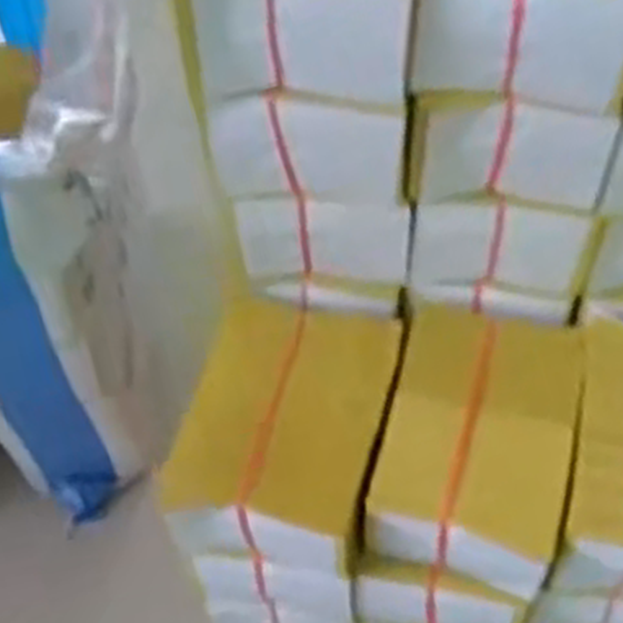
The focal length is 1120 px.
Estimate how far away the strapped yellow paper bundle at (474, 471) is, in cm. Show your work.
Opposite edges: (502, 320), (451, 573)
Physical size: about 23.2 cm
Apparent size = sqrt((502 - 451)^2 + (573 - 320)^2) = 258 px
Distance = focal length * physical size / apparent size = 1120 * 23.2 / 258 = 100.7 cm
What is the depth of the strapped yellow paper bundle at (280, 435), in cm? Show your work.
Opposite edges: (311, 309), (247, 558)
Physical size: about 23.3 cm
Apparent size = sqrt((311 - 247)^2 + (558 - 309)^2) = 257 px
Distance = focal length * physical size / apparent size = 1120 * 23.3 / 257 = 101.5 cm
